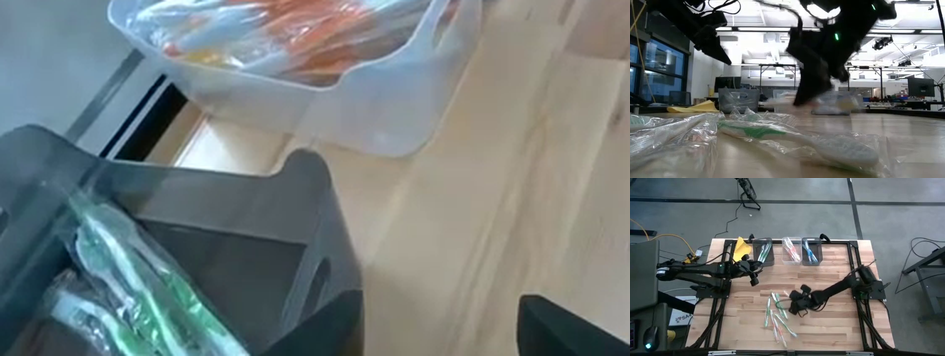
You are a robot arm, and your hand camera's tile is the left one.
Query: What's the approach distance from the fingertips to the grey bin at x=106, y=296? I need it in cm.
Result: 16.2
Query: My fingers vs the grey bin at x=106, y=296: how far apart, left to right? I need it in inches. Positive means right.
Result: -6.4
